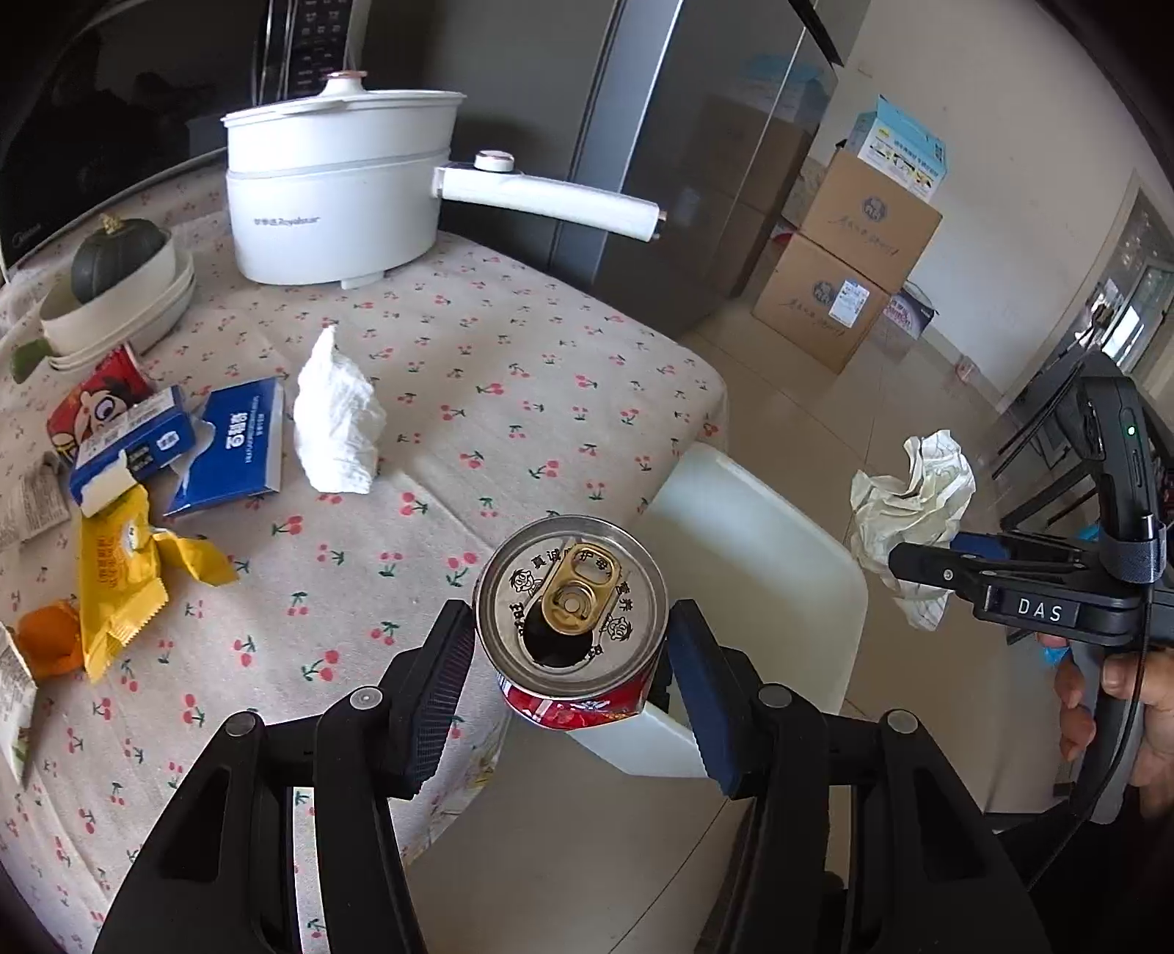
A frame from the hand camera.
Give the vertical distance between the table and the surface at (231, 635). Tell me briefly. The surface at (231, 635) is 0.0 cm above the table.
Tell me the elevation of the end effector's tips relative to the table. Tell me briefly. The fingertips are 6.2 cm off the table.
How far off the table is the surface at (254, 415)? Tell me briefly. Measured up from the table, the surface at (254, 415) is at 2.4 cm.
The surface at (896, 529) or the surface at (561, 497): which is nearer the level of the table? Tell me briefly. Of the surface at (896, 529) and the surface at (561, 497), the surface at (561, 497) is lower.
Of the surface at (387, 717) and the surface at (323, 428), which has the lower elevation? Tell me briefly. The one that's lower is the surface at (323, 428).
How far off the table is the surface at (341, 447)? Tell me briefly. Measured up from the table, the surface at (341, 447) is at 3.4 cm.
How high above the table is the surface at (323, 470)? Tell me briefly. Relative to the table, the height of the surface at (323, 470) is 2.2 cm.
